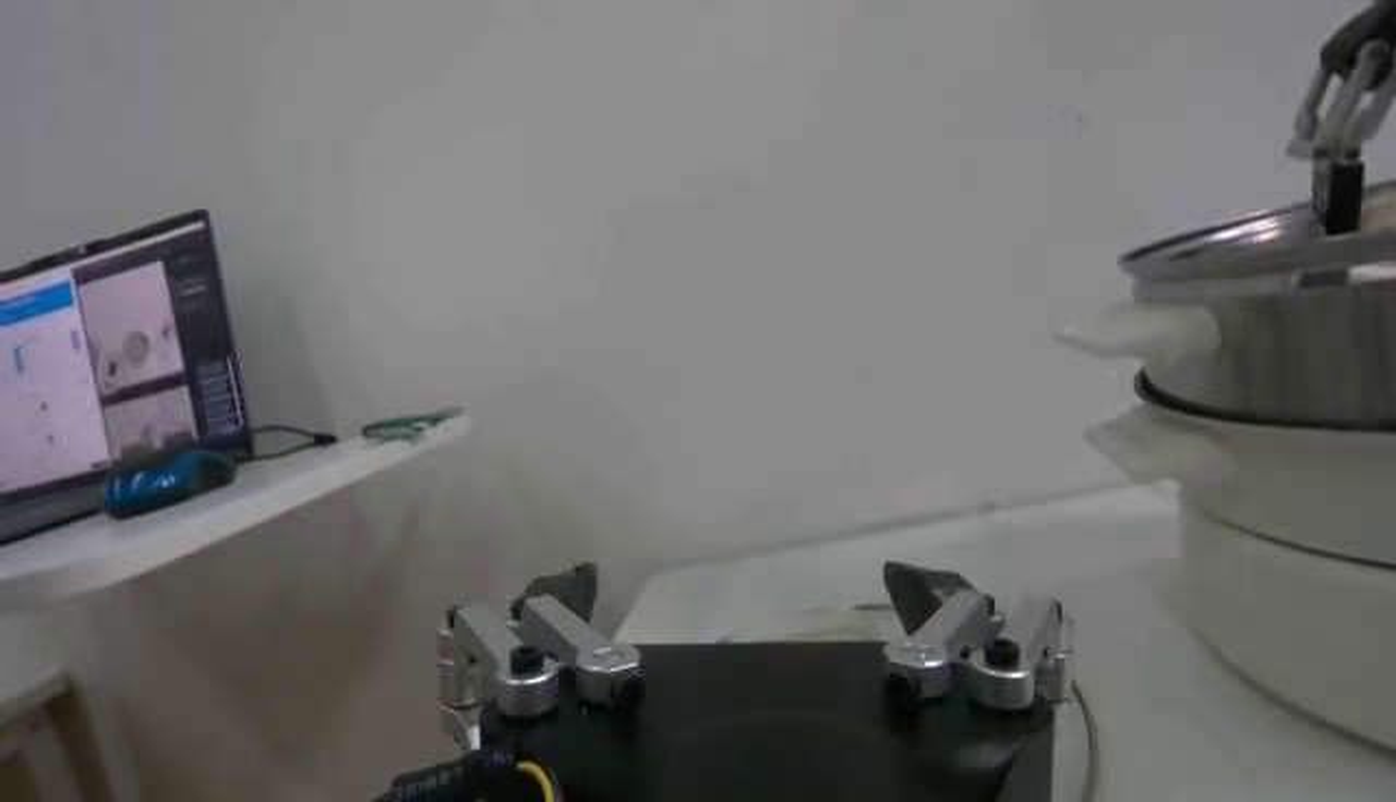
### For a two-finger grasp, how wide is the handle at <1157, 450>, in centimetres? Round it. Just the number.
3

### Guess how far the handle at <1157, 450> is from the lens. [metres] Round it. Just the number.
0.34

